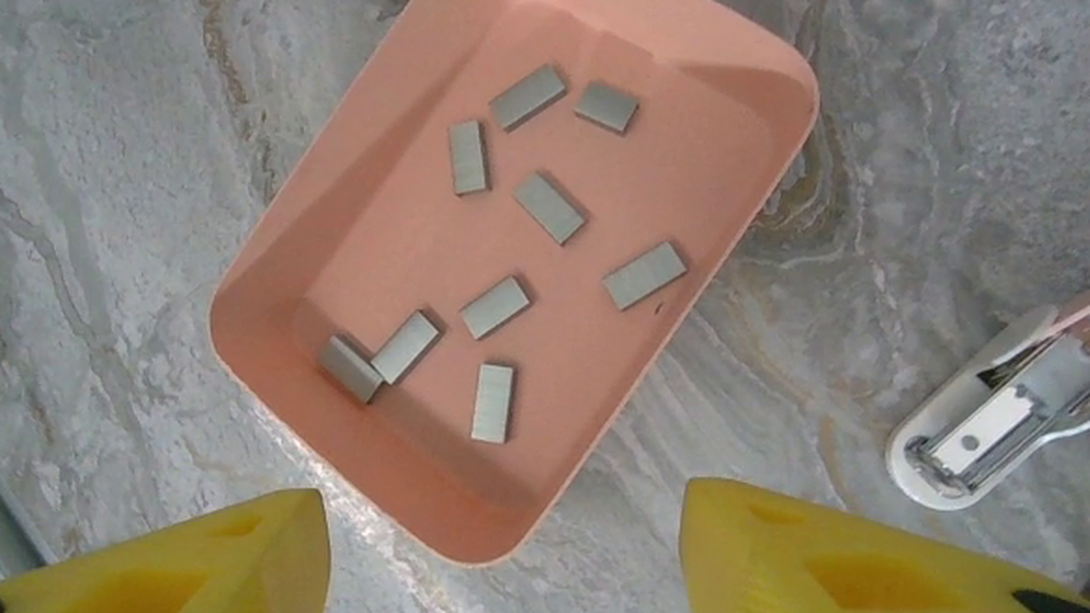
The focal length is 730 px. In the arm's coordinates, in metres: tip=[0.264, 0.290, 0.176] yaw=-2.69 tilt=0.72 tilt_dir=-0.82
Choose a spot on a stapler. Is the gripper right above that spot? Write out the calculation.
Stapler: at (997, 420)
Where the gripper would land: (624, 456)
Offset right in the image ~ 0.106 m
Offset up in the image ~ 0.008 m
Image right, in the arm's axes = (cos(yaw), sin(yaw)) = (cos(-2.69), sin(-2.69)) = (-0.900, -0.436)
Image up, in the arm's axes = (-sin(yaw), cos(yaw)) = (0.436, -0.900)
Move = offset right * image right + offset up * image up = 0.106 * (-0.900, -0.436) + 0.008 * (0.436, -0.900) = (-0.092, -0.053) m
Goal = tip + move = (0.264, 0.290) + (-0.092, -0.053) = (0.172, 0.237) m
Distance to move = sqrt((-0.092)**2 + (-0.053)**2) = 0.106 m
Lined up (within 0.02 m)? 0.106 >= 0.02, so no
